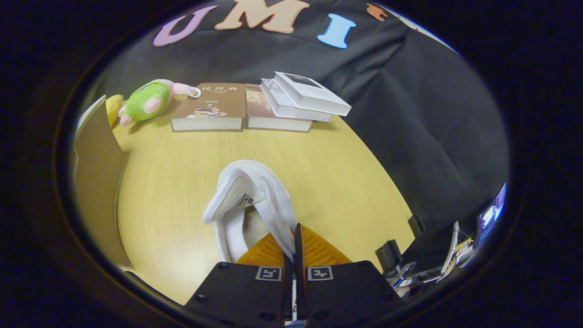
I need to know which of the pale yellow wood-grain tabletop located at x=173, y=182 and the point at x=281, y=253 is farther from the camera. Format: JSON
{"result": "pale yellow wood-grain tabletop located at x=173, y=182"}
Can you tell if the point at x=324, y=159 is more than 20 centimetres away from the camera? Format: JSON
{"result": true}
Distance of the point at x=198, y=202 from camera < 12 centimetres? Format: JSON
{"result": false}
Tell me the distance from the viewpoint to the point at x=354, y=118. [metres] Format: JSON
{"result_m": 0.867}
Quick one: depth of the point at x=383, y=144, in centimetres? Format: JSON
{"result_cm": 73.5}
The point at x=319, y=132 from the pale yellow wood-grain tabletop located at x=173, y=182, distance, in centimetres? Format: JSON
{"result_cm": 39.0}
